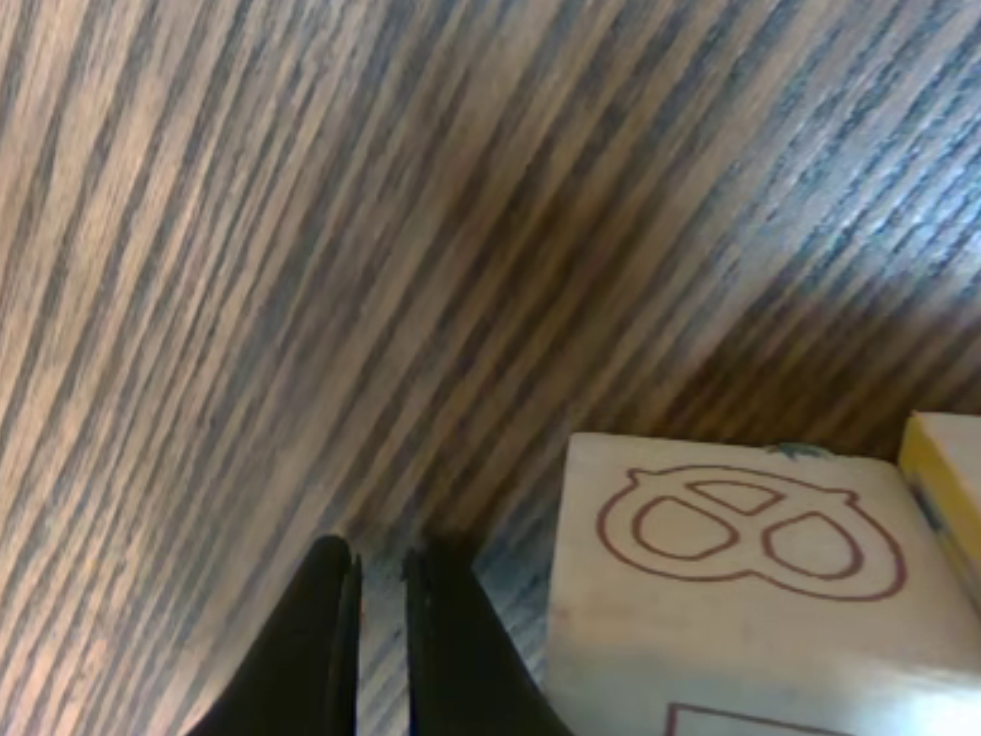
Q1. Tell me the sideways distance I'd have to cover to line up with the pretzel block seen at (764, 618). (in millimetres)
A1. 29 millimetres to the right

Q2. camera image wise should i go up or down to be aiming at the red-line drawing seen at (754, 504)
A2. up

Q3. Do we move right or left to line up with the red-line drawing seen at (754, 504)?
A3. right

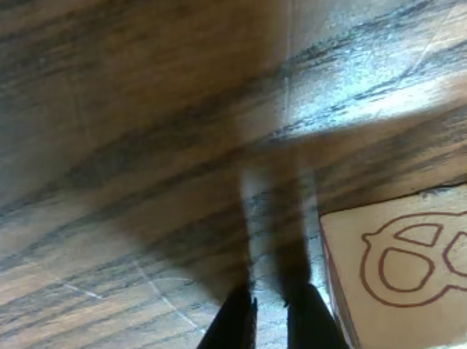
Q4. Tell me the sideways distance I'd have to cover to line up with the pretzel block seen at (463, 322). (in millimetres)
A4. 29 millimetres to the right

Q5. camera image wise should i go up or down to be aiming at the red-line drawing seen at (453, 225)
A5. up

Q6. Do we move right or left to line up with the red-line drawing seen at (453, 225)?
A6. right

